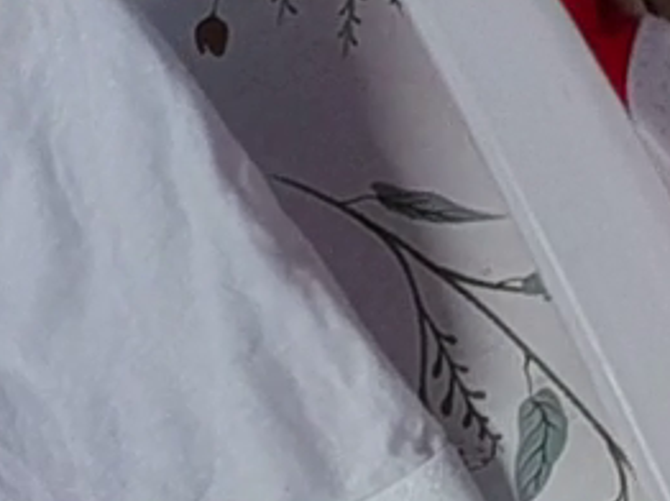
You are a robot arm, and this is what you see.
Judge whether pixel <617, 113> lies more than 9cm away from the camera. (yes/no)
No

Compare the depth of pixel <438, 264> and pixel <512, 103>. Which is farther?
pixel <438, 264>

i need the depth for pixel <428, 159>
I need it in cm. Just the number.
18.9

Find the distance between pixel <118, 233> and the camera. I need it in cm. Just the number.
18.2

